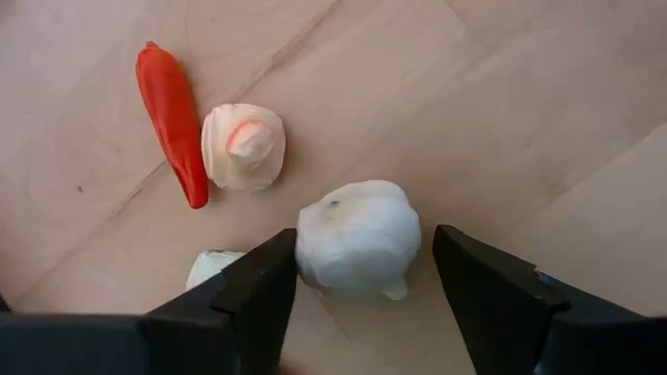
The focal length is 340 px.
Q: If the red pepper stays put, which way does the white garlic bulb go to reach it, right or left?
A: left
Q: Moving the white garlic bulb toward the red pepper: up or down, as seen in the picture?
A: up
